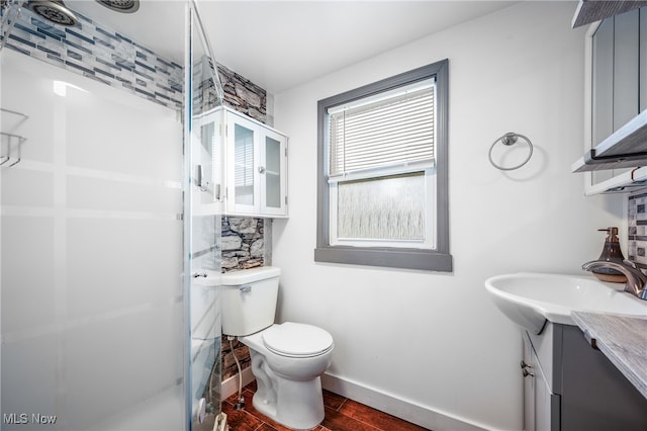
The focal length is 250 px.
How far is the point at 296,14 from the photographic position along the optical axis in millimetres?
1321

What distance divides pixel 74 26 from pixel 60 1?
0.09 metres

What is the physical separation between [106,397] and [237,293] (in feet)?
2.35

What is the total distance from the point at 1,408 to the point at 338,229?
1.71m

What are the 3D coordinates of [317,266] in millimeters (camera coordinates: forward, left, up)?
(1846, 40, -370)

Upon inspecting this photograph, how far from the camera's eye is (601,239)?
1.10m

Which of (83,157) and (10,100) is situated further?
(83,157)

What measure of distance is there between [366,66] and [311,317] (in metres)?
1.78

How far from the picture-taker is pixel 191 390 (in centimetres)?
97

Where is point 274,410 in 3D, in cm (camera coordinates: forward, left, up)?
(151, 29, -116)

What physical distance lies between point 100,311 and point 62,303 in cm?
15

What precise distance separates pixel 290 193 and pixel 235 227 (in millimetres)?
491

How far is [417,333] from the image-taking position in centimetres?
147

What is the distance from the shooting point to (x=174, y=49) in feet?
4.76

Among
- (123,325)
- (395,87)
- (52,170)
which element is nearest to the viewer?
(52,170)

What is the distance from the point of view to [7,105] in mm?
950

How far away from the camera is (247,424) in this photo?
4.77 ft

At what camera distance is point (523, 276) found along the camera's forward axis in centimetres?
111

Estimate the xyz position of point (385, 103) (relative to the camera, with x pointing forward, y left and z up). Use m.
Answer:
(1.69, -0.41, 0.74)

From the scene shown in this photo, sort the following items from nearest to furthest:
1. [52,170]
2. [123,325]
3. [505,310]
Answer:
[505,310] < [52,170] < [123,325]

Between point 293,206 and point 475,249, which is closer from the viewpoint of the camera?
point 475,249

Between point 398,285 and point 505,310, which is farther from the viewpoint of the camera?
point 398,285

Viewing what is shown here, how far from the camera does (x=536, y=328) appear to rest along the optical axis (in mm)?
807
